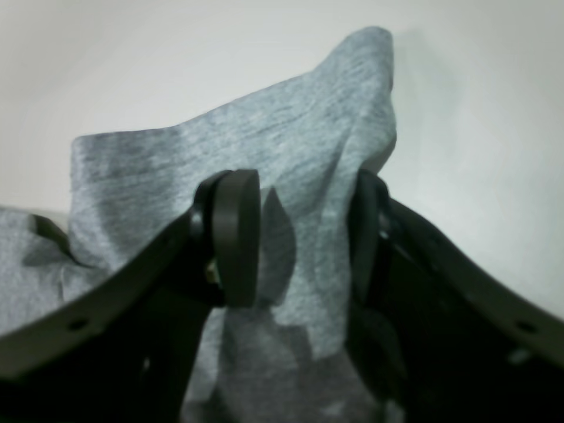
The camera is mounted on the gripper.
checking depth order, point 26,123 or point 554,150 nearer the camera? Tell me briefly.
Answer:
Point 554,150.
Depth difference? point 402,23 vs. point 507,187. In centimeters, please. Round it. Tell me briefly.
Answer:
Around 2 centimetres, I think.
Distance of point 33,80 from the lens? In centimeters, please. Round it. Tell me briefly.
Answer:
Around 19 centimetres.
Let me know the depth of point 504,152. In centimeters, please. Round it. Answer in a sentence.
Answer:
Its depth is about 9 centimetres.
For this image, determine the depth of point 487,168. In centimeters, please. Round it. Answer in a sentence.
Answer:
Point 487,168 sits about 9 centimetres away.
Measure point 26,123 to point 554,150, straight line. In centimeters, please. Round it. Tell me briefly.
Answer:
Close to 24 centimetres.
how far apart point 33,80 and point 507,187
In centimeters, please. Round it. Answer in a sentence.
Answer:
I get 23 centimetres.
